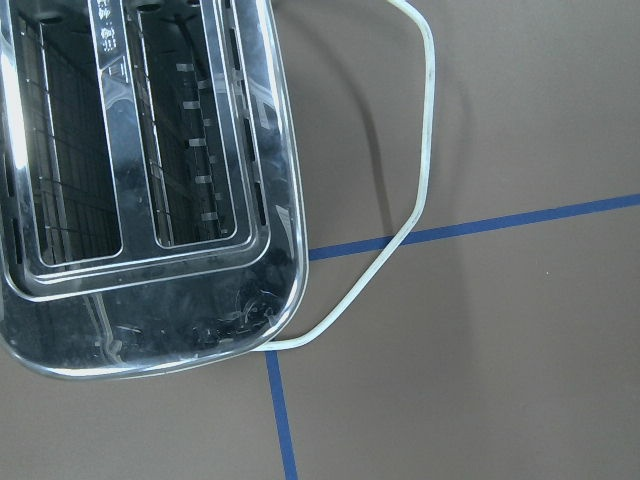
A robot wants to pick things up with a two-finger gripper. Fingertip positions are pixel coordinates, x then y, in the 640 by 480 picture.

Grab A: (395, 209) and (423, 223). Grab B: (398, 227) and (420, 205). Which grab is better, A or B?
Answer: A

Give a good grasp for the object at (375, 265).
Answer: [[391, 211], [425, 224]]

